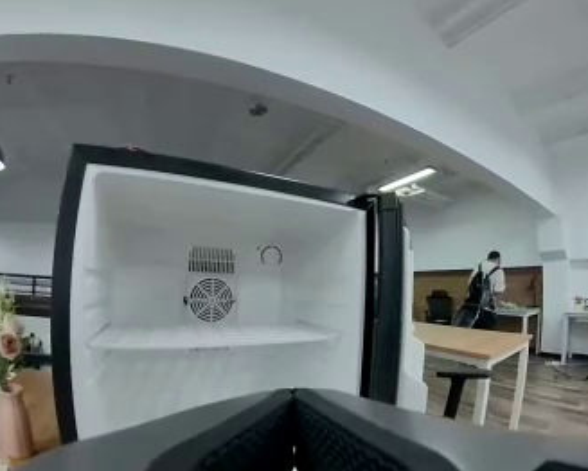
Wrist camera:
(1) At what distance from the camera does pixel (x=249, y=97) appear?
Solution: about 266.4 centimeters
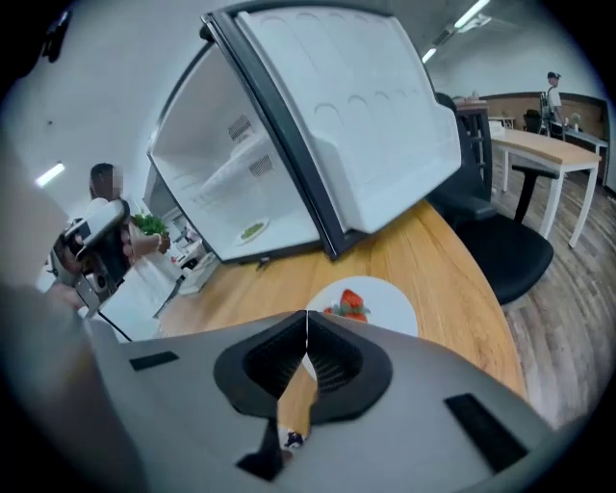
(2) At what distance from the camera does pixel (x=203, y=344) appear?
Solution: about 5.0 centimeters
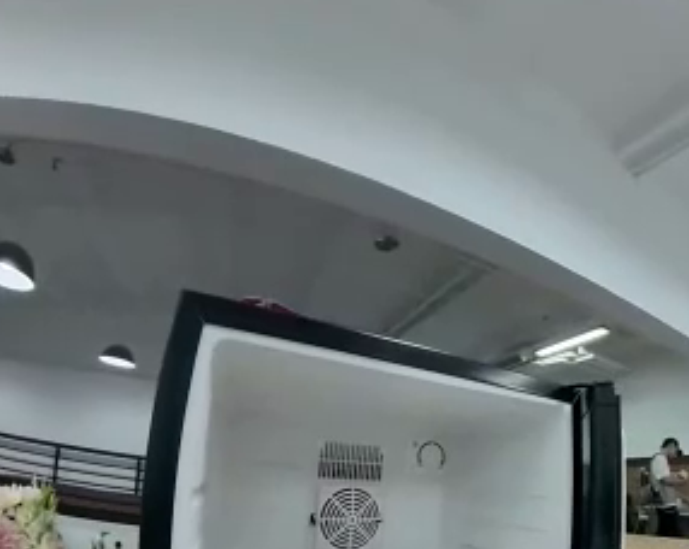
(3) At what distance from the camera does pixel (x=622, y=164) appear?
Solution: about 233.1 centimeters
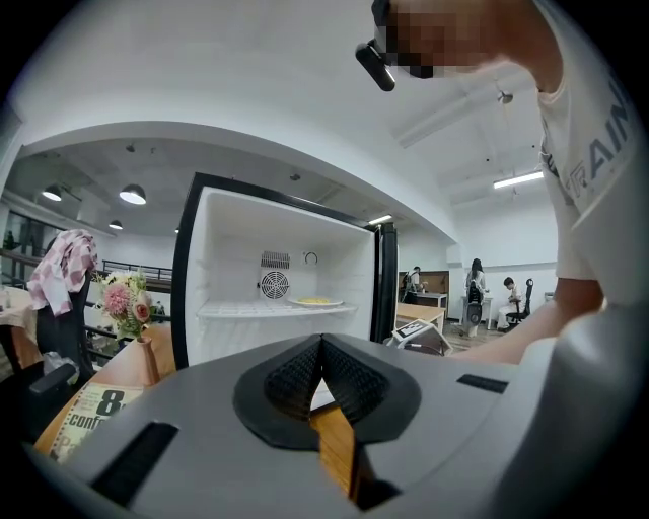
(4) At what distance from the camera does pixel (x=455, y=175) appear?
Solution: about 248.3 centimeters
